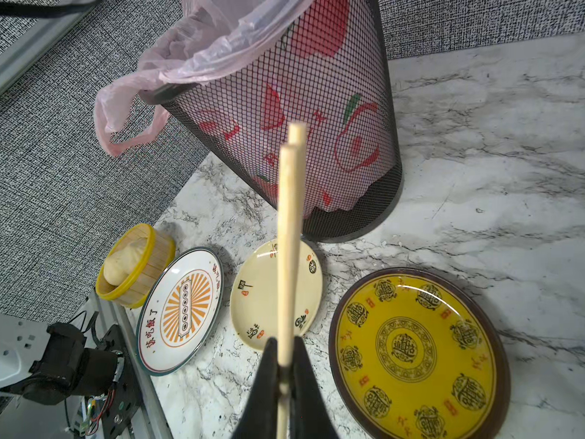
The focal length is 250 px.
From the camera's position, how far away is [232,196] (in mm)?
553

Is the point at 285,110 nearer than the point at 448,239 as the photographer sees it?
Yes

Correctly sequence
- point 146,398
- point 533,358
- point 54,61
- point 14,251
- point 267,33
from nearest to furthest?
point 267,33, point 533,358, point 146,398, point 54,61, point 14,251

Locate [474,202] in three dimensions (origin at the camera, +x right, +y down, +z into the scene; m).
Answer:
(0.215, -0.019, 0.297)

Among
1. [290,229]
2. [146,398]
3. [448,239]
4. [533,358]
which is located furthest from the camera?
[146,398]

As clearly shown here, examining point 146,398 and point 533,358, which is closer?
point 533,358

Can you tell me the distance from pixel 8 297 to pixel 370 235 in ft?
2.688

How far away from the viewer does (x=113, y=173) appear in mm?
634

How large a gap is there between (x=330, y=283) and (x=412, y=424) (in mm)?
152

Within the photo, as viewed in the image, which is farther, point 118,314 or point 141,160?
point 141,160

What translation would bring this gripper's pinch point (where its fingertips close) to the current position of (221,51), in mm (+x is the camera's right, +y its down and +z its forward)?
(-39, -137, 40)

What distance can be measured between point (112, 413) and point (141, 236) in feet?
1.013

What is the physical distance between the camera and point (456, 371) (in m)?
0.227

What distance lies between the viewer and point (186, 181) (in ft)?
2.563

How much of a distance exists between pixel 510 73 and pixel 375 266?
33.0 centimetres

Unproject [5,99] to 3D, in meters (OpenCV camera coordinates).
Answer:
(-0.580, -0.226, 0.471)

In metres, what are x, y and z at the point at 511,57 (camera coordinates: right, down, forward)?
(0.326, -0.225, 0.369)

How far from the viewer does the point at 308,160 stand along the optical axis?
23.4 centimetres

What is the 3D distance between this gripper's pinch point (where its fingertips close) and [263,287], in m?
0.290

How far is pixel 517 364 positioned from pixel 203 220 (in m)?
0.541

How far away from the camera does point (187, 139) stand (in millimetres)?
734

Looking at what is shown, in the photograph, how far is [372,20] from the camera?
190mm

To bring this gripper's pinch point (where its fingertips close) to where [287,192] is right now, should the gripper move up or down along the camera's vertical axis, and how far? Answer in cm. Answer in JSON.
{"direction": "up", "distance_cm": 5.5}

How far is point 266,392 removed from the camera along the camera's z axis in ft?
0.225

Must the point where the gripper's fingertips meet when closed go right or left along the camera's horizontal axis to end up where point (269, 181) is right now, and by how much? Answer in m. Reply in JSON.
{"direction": "left", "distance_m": 0.022}

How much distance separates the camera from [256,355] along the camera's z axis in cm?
33.4

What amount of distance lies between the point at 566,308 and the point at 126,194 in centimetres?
84.0
